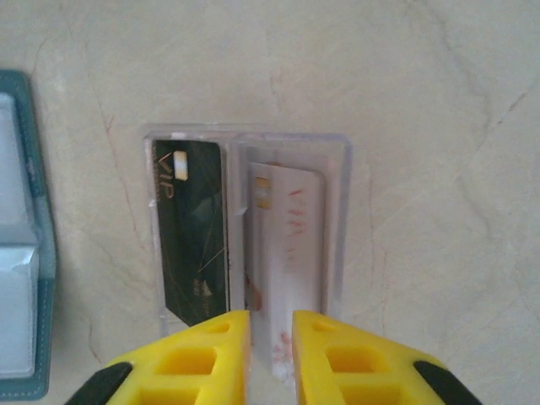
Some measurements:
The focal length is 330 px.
Q: What is the fingertip distance to the pale card at pixel column 291, row 237?
A: Around 3 cm, I'd say.
Q: What is the fingertip distance to the dark card at pixel column 190, row 232?
A: Around 6 cm, I'd say.
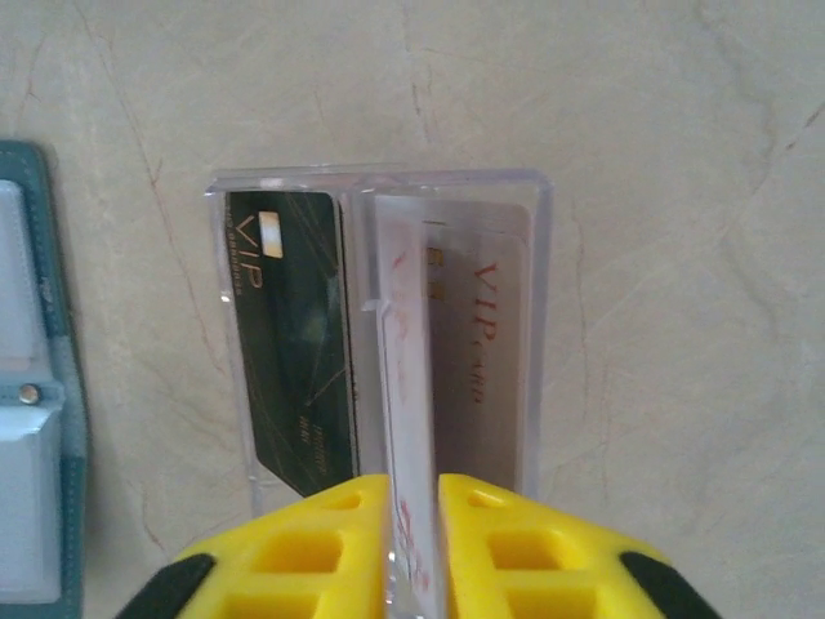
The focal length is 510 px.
Q: What is the fingertip distance to the dark card at pixel column 294, row 347?
A: Around 5 cm, I'd say.
